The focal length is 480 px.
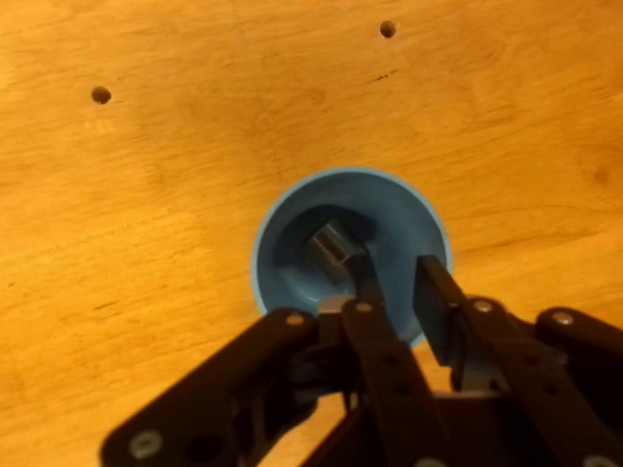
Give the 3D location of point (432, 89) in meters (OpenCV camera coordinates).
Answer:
(0.068, -0.081, 0.267)

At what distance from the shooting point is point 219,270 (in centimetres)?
25.7

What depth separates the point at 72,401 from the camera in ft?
0.820

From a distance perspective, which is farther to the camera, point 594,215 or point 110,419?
point 594,215

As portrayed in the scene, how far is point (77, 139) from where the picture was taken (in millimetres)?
250

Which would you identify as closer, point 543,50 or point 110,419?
point 110,419

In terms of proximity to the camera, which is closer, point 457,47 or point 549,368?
point 549,368

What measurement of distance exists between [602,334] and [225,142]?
0.655ft

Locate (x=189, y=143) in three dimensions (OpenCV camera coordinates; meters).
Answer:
(-0.065, -0.048, 0.256)

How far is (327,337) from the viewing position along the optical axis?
118 millimetres

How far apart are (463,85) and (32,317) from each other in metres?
0.264

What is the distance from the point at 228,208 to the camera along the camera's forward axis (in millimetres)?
257

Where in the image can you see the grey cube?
[334,242]

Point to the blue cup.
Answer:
(403, 223)

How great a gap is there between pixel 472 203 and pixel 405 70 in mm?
84

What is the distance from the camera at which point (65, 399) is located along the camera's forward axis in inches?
9.83

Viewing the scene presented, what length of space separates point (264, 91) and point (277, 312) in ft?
0.553

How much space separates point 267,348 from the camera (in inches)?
4.21

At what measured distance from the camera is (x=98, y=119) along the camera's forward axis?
251 millimetres
